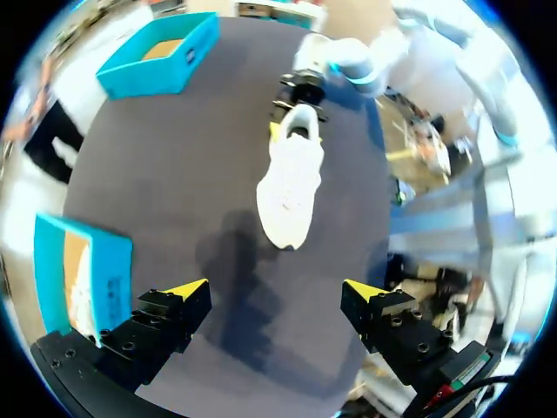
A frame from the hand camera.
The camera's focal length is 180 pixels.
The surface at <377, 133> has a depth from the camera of 19.8 in.
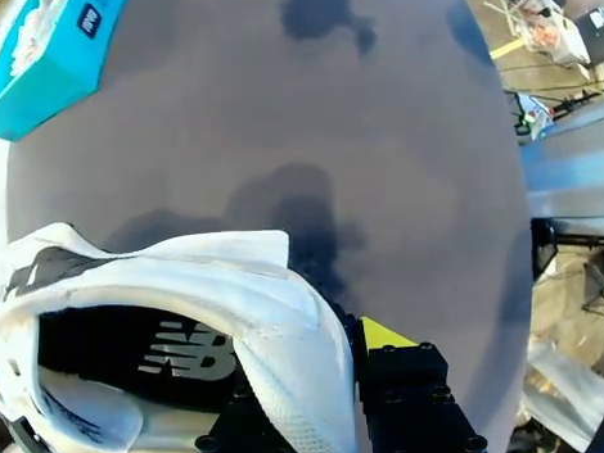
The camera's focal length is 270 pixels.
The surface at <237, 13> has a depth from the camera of 11.8 in.
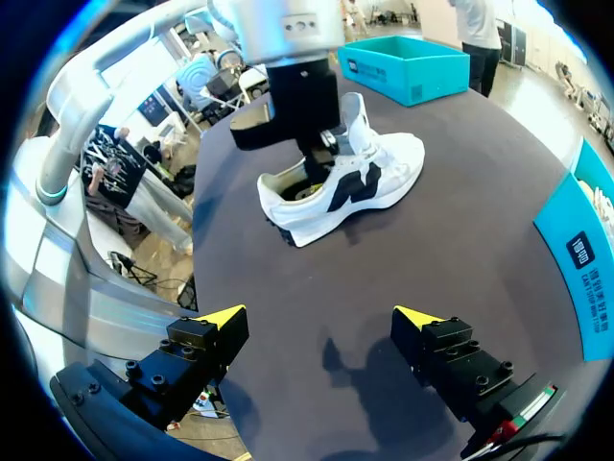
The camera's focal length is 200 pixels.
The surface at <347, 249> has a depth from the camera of 11.9 in.
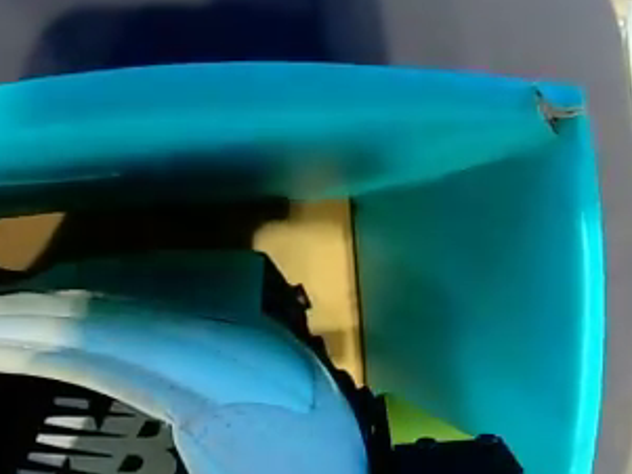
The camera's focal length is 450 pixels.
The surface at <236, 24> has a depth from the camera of 7.7 in.
